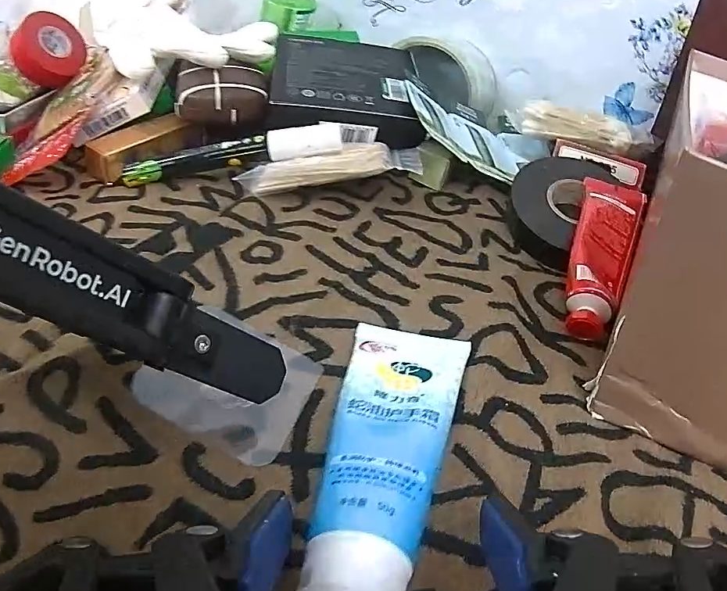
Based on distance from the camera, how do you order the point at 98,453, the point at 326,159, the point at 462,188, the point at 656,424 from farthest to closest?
the point at 462,188
the point at 326,159
the point at 656,424
the point at 98,453

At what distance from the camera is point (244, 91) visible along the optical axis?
0.347m

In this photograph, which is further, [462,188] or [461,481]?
[462,188]

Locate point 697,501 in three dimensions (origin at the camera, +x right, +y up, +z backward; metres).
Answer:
(0.123, -0.073, -0.179)

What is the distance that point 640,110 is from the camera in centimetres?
38.1

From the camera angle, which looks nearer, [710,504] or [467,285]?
[710,504]

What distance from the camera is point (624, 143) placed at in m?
0.333

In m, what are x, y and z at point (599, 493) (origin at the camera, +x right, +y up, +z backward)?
(0.082, -0.067, -0.181)

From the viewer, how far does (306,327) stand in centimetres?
24.1

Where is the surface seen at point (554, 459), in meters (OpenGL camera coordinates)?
(0.068, -0.057, -0.193)

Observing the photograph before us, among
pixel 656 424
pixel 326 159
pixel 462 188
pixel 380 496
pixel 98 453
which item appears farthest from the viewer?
pixel 462 188

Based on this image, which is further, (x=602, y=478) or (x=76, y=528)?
(x=602, y=478)

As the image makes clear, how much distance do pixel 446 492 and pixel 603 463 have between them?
63 mm

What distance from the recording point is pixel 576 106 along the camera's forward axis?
0.406 meters

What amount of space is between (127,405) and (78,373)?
0.098 feet

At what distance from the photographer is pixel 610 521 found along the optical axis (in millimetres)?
171

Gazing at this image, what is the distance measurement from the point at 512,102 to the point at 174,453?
37.1cm

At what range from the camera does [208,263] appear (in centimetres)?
27.7

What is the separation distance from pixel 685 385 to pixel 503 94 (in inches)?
12.22

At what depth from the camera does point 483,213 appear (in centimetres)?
34.4

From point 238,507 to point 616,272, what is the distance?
0.707 ft

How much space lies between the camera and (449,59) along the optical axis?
0.403m

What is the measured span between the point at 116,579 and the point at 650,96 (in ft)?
1.409
